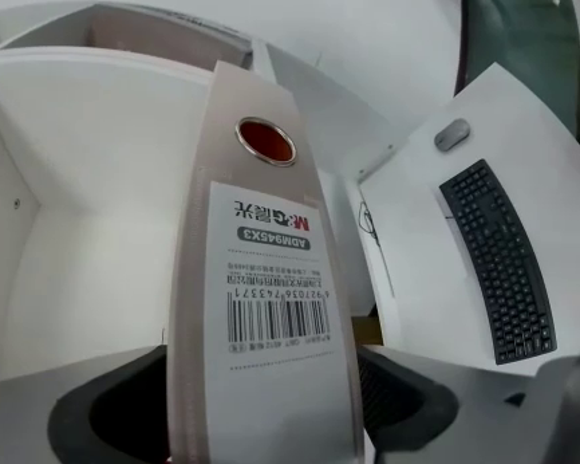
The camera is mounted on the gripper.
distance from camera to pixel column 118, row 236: 23.2 cm
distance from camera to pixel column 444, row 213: 48.3 cm
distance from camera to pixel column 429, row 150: 53.3 cm
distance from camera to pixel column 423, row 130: 54.6 cm
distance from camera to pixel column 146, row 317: 21.3 cm
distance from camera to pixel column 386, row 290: 54.6 cm
